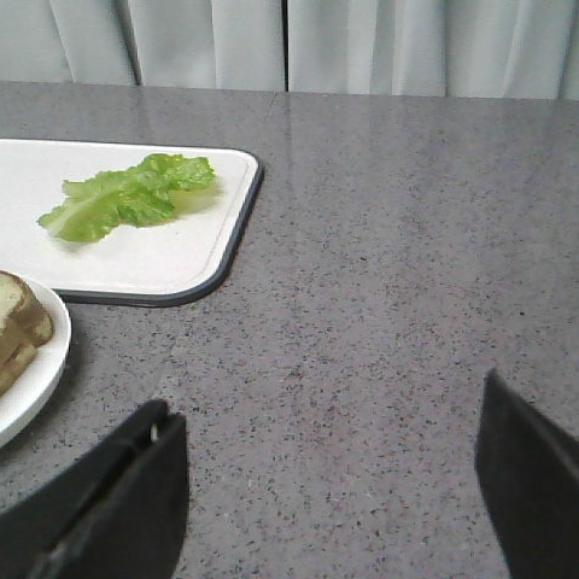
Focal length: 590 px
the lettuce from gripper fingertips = 0.434 meters.
